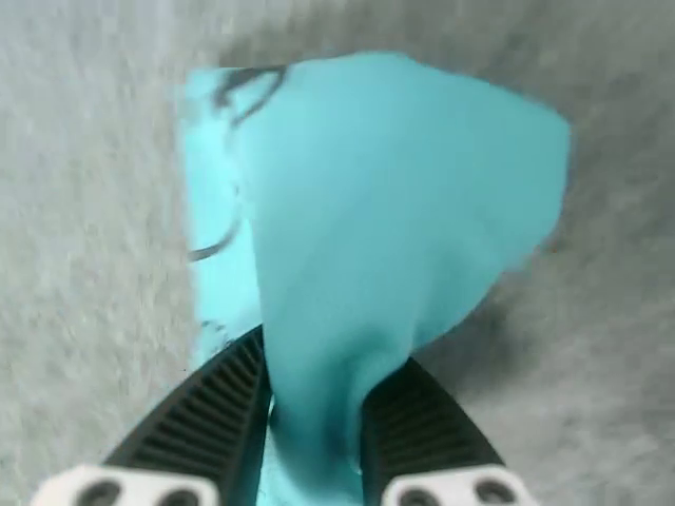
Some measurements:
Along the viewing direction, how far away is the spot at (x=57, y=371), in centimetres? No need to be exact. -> The spot at (x=57, y=371) sits about 24 cm away.
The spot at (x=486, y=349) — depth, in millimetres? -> That's 179 mm.
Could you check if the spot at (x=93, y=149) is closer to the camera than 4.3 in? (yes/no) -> no
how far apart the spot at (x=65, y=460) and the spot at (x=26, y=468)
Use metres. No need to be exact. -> Close to 0.03 m.
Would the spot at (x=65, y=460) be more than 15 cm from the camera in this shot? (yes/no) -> yes
